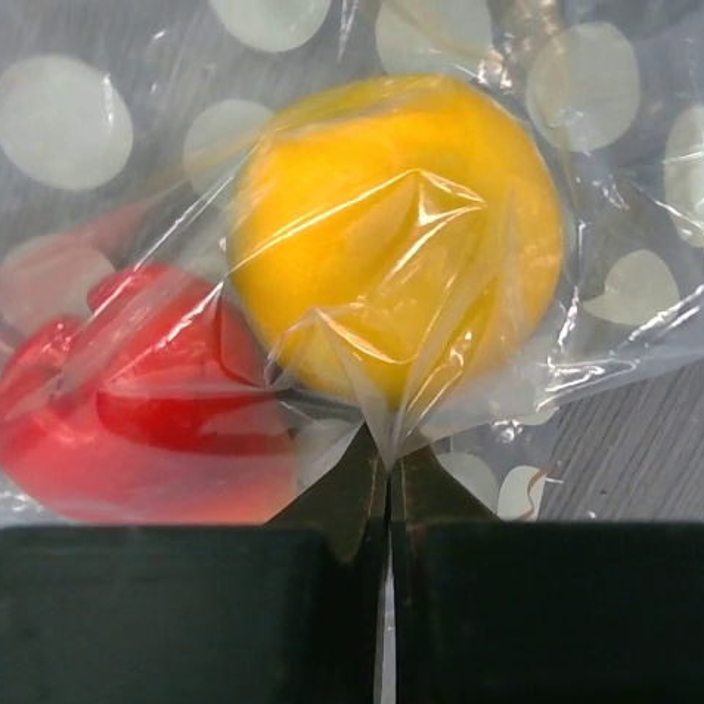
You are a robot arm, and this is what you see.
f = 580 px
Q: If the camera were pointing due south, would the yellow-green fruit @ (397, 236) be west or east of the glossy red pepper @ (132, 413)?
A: west
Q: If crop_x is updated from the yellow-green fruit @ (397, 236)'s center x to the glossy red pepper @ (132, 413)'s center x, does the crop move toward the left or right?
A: left
